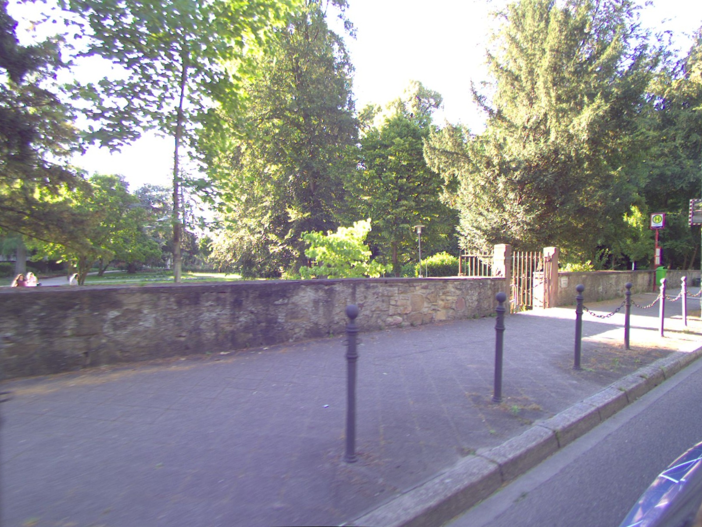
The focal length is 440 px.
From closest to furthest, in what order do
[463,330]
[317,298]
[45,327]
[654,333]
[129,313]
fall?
[45,327] < [129,313] < [317,298] < [463,330] < [654,333]

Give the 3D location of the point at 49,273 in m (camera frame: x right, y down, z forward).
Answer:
(-40.94, 1.36, 56.69)

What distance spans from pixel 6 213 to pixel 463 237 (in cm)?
1487

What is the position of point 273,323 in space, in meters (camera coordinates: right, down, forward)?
(-1.12, 0.84, 6.25)

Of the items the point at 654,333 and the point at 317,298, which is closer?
the point at 317,298

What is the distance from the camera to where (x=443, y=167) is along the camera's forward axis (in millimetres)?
17324

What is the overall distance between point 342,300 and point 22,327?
4332 millimetres

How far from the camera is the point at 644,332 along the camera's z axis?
847 cm

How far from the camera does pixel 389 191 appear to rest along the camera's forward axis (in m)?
23.9

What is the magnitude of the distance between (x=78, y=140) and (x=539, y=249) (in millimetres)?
12996

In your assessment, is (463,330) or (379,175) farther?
(379,175)

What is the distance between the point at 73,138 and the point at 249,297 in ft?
12.4

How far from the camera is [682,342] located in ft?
25.3

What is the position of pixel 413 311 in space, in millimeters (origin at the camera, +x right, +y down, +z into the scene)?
(1184, 878, 8370)

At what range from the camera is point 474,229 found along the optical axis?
47.3 ft

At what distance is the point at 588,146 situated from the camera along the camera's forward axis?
1191 centimetres

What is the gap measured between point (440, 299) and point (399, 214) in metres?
15.7

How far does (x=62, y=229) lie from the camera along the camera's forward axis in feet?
42.7

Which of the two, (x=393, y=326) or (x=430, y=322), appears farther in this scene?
(x=430, y=322)

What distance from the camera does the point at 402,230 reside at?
81.2 feet

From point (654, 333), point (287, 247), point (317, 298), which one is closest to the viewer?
point (317, 298)

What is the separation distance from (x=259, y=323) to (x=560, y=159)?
10.8 m

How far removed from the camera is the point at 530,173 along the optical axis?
42.9 feet
